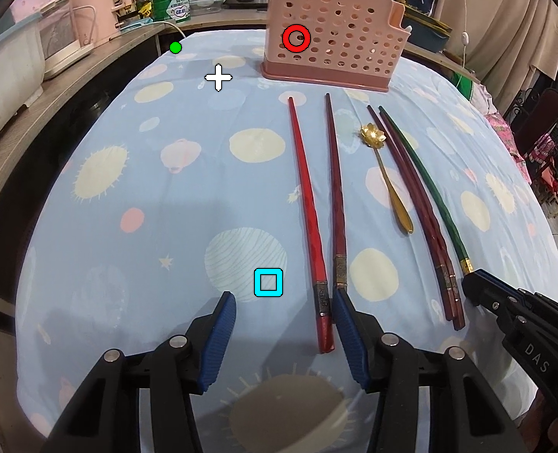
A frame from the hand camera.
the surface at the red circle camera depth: 21 centimeters.
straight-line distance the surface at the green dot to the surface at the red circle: 30 centimeters.
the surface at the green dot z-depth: 34 centimeters.
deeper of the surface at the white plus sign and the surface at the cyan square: The surface at the white plus sign.
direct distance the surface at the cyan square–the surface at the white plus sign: 26 centimeters.
